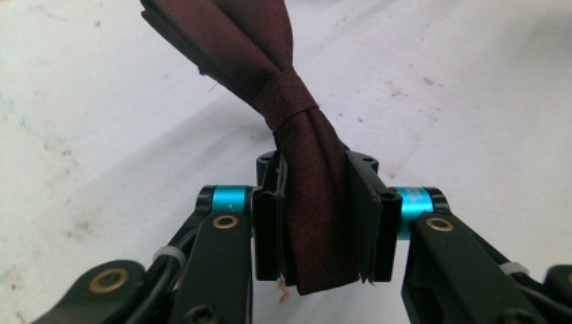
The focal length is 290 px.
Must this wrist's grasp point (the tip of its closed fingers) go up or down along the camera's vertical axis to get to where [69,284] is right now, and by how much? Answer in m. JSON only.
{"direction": "down", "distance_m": 0.050}

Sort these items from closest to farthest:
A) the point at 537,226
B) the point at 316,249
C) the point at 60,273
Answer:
the point at 316,249, the point at 60,273, the point at 537,226

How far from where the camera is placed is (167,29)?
0.090m

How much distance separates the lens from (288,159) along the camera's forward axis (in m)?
0.087

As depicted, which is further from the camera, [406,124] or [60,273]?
[406,124]

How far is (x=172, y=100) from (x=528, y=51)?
302 mm

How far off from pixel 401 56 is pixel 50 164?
26.2 cm

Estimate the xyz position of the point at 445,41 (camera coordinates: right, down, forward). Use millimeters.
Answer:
(142, -108, 259)

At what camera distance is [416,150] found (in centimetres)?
18.8

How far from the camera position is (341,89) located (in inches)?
8.57

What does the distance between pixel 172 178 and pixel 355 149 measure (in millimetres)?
113

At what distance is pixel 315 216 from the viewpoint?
0.083 metres

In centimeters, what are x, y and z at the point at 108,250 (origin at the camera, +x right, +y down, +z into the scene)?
(-8.9, 4.4, 14.5)

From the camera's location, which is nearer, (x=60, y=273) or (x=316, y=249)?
(x=316, y=249)

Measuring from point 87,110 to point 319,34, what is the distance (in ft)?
0.626

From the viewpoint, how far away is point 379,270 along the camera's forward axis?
0.240 feet

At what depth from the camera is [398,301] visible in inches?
5.36

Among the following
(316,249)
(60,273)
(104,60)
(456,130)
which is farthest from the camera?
(104,60)

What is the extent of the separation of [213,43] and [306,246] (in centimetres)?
6.7

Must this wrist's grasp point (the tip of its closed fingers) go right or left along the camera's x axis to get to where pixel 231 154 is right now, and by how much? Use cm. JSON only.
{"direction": "left", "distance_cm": 4.3}

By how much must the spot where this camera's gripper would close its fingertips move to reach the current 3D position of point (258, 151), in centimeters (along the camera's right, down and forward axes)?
(-2.7, -1.4, 6.9)

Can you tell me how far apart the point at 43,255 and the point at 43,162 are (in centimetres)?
6.0

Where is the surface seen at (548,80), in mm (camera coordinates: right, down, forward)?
(212, -66, 235)

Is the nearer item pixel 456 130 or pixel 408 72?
pixel 456 130

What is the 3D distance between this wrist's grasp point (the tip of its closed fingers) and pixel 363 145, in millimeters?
86

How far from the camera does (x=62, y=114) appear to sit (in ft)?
0.640

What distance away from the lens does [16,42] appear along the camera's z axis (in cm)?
23.6
